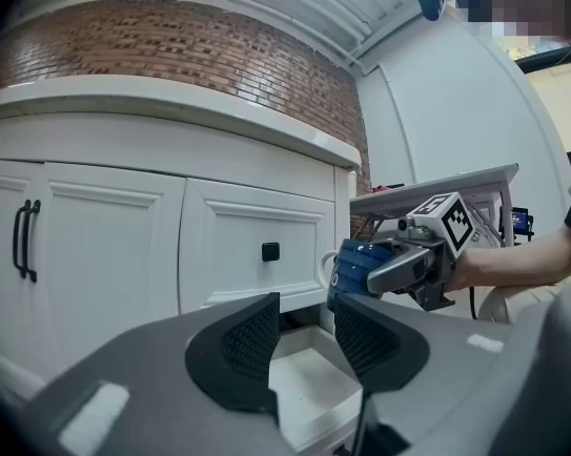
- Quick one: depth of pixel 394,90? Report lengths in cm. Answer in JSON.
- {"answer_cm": 99.6}
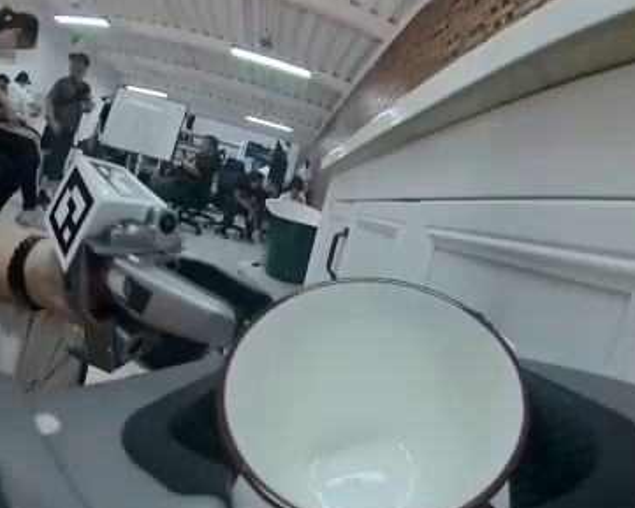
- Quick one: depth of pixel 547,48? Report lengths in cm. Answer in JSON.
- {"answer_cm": 10.3}
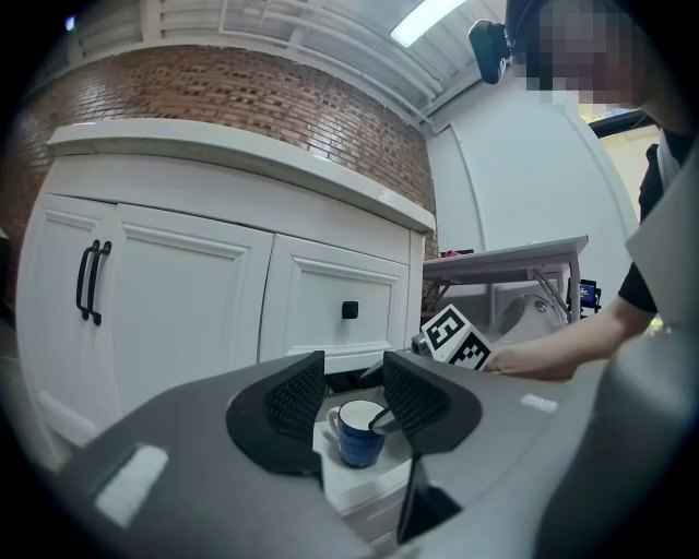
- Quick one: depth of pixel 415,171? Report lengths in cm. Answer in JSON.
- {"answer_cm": 129.9}
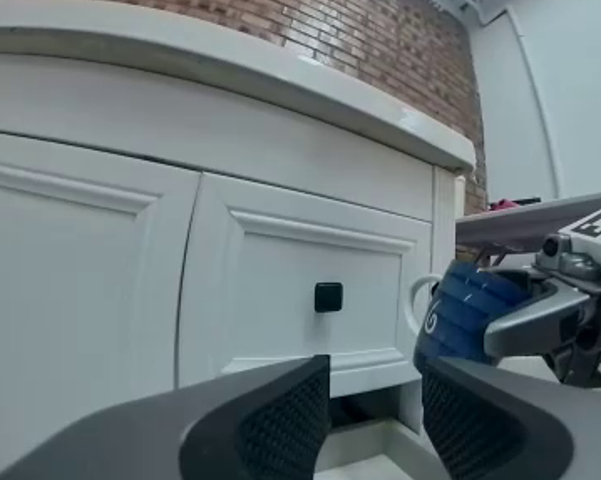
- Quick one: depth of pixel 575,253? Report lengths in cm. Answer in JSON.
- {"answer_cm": 13.2}
